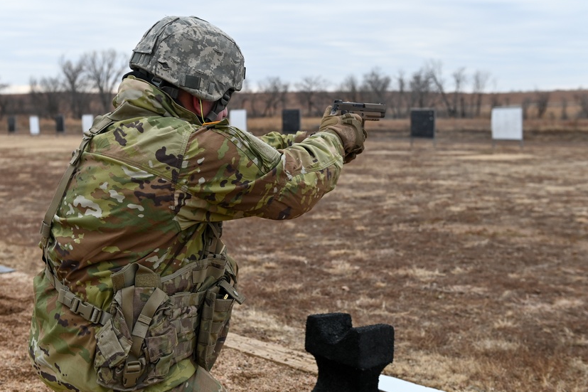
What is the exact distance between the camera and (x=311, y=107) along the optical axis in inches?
1429

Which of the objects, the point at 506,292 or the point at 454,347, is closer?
the point at 454,347

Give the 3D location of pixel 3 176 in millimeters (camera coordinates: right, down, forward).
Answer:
(-6862, -471, 15318)

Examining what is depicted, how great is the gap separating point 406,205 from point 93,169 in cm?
880

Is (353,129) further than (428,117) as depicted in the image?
No

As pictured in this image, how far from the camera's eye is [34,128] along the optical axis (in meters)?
41.6

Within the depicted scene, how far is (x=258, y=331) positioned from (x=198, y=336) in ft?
8.05

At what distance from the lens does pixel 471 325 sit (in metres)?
4.73

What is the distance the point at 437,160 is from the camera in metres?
18.4

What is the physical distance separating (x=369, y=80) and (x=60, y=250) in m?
30.0

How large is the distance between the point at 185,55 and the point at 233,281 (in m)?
0.80

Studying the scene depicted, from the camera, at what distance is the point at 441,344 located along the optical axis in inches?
171

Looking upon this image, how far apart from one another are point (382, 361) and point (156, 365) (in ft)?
4.38

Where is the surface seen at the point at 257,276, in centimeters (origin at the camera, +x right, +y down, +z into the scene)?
(-34, 76, 616)

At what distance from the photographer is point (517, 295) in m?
5.48

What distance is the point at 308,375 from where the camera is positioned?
3552 mm

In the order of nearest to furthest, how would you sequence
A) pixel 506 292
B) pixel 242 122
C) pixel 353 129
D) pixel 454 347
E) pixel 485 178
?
pixel 353 129 < pixel 454 347 < pixel 506 292 < pixel 485 178 < pixel 242 122

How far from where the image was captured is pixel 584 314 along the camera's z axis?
197 inches

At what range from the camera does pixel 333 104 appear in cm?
239

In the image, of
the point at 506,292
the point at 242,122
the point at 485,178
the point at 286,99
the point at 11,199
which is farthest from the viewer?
the point at 286,99

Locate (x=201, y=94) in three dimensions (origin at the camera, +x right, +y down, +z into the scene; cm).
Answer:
(-28, -31, 200)

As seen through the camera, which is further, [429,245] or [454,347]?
[429,245]

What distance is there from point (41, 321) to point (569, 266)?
18.7 ft
